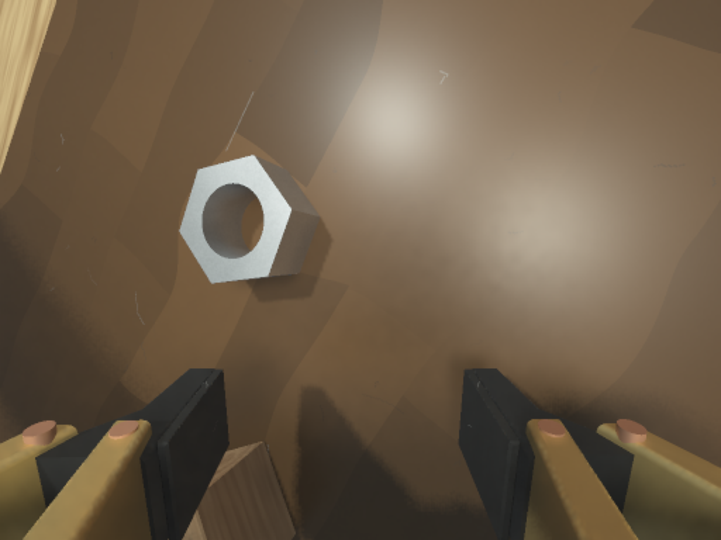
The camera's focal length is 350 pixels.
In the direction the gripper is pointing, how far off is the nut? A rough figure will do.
The nut: 4 cm.

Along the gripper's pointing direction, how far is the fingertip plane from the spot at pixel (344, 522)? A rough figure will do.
That'd be 2 cm.

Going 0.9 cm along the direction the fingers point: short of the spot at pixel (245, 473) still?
Yes

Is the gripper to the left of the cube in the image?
No

